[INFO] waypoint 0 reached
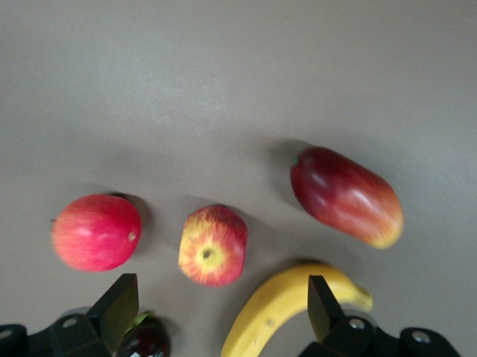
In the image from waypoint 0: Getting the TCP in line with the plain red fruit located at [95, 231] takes 4.7 in left and 0.4 in up.
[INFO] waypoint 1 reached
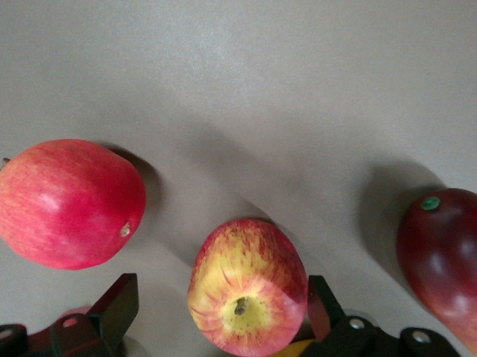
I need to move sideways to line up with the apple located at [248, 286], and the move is 0.6 in right.
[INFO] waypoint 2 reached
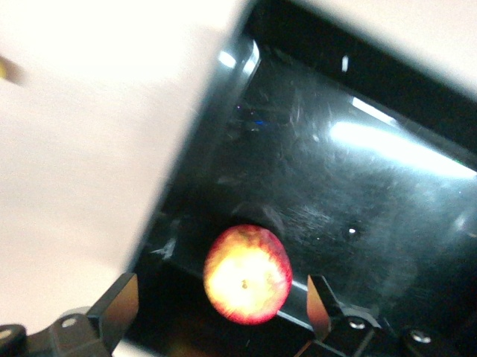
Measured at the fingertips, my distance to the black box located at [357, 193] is 6.5 in.
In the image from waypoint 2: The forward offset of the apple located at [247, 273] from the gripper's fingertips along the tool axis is 2.6 in.
